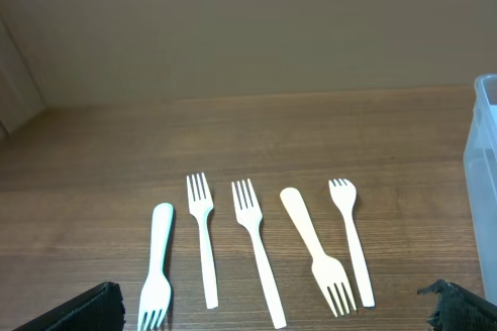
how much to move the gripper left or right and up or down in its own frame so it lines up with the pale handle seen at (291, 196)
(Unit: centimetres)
right: 1 centimetre; down: 10 centimetres
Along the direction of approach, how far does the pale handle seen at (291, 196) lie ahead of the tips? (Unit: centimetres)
25 centimetres
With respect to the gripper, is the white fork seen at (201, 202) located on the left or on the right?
left
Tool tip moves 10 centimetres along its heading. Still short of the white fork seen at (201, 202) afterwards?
yes
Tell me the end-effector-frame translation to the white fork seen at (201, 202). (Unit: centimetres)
left: 9 centimetres, down: 11 centimetres, forward: 26 centimetres
